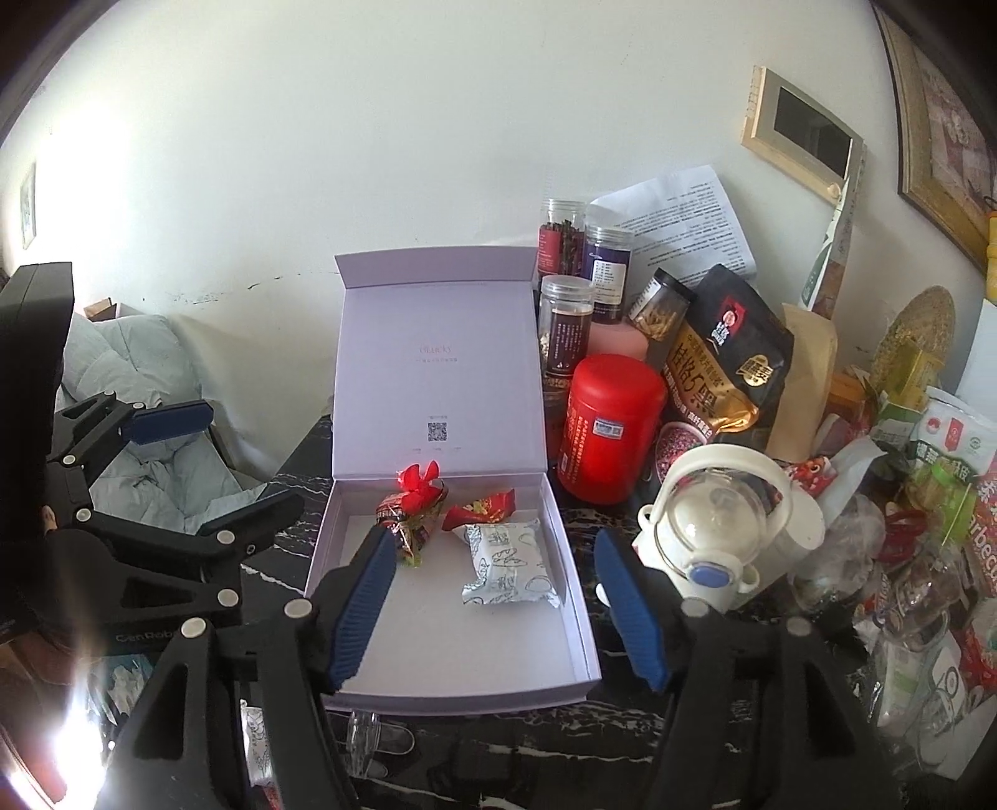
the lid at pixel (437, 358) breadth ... 22.4 centimetres
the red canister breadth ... 9.4 centimetres
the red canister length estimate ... 16.8 centimetres
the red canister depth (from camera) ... 35.5 centimetres
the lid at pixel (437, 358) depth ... 40.5 centimetres
